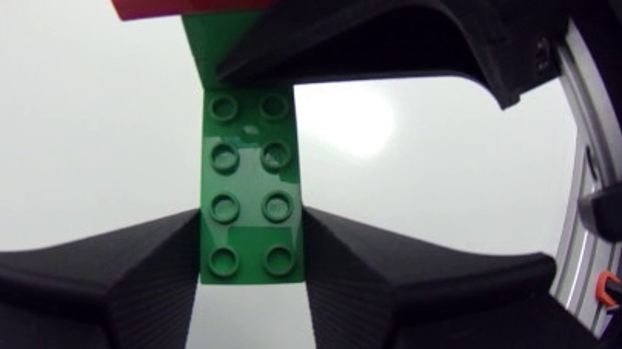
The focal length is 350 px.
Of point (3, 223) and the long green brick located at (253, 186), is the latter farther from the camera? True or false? false
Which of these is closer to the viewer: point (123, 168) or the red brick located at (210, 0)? the red brick located at (210, 0)
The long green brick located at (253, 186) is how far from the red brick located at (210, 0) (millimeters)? ~56 millimeters
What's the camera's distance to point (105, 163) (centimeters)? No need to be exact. ~25 centimeters
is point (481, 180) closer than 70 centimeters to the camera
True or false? true
